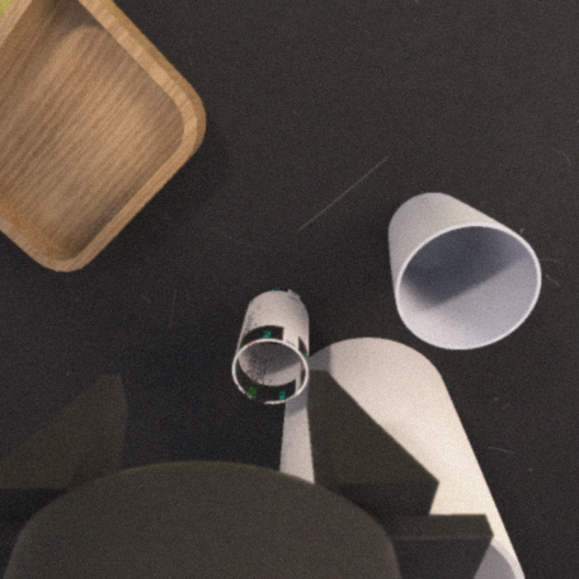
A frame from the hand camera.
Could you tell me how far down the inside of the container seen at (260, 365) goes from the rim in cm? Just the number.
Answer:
5.5
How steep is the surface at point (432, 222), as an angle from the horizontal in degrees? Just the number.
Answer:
86
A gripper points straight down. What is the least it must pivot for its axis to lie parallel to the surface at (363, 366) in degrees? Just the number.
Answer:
1
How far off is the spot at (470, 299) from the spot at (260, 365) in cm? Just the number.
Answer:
10.7
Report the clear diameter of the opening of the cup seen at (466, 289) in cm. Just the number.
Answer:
5.0
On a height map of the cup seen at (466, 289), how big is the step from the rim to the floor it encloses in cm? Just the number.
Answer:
6.9
